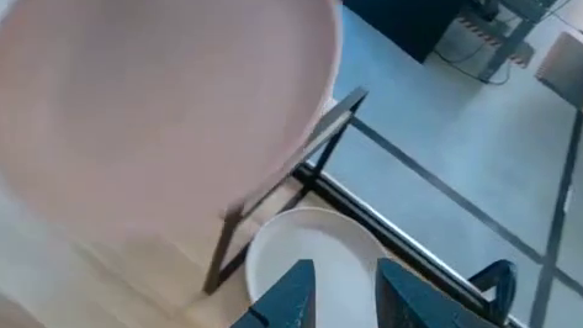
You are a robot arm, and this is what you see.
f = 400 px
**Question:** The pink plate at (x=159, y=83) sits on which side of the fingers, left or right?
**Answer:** Left.

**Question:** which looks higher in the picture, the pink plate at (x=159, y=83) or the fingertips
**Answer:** The pink plate at (x=159, y=83).

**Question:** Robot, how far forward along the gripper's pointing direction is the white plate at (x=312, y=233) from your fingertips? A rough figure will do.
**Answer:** Roughly 369 millimetres.

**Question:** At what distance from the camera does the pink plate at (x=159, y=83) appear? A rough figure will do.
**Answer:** Roughly 236 millimetres.

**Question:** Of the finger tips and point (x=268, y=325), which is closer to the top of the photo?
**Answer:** The finger tips.

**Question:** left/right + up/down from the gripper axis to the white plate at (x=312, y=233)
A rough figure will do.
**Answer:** Left 10 millimetres and down 153 millimetres.

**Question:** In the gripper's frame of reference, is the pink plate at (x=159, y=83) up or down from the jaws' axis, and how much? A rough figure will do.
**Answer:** Up 42 millimetres.

